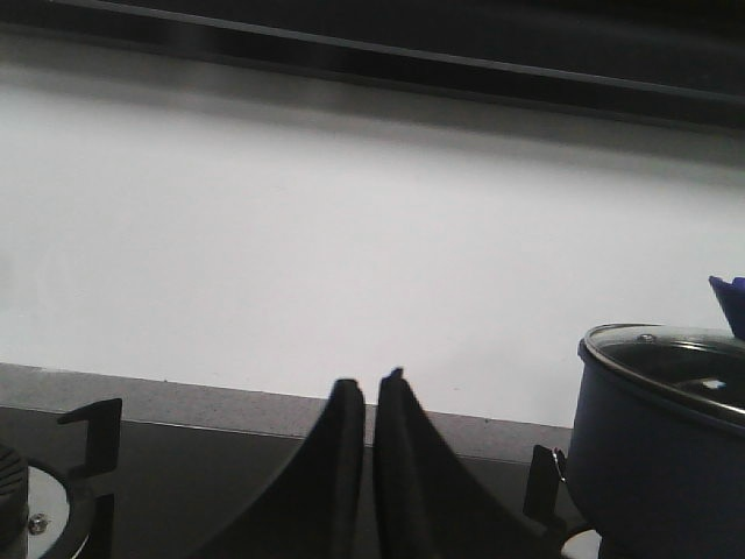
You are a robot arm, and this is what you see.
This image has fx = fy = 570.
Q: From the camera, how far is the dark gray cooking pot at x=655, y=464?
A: around 25.6 cm
